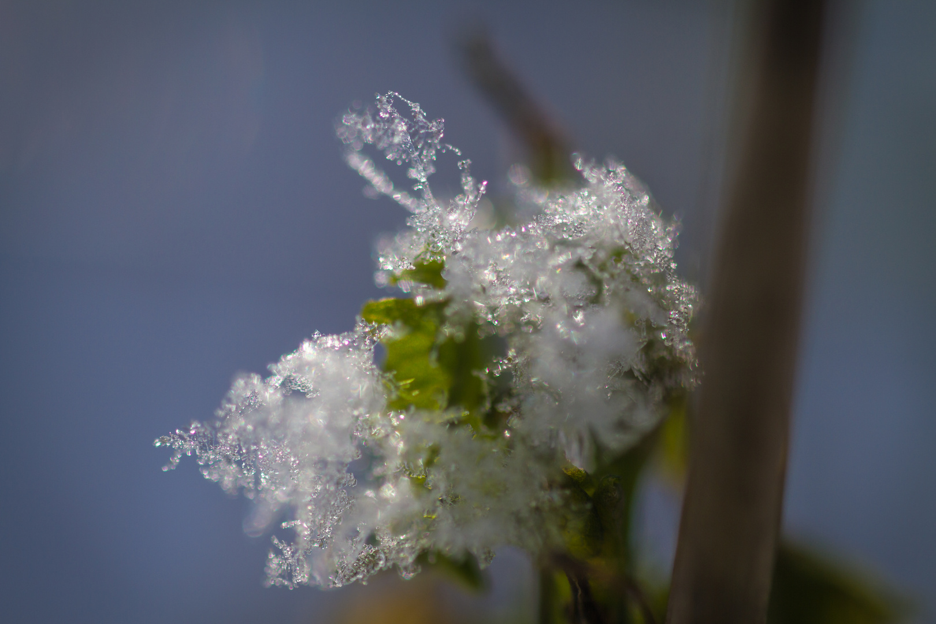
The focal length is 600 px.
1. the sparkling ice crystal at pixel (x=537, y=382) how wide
2.3cm
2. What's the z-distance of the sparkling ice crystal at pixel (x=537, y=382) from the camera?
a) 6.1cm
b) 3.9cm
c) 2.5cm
c
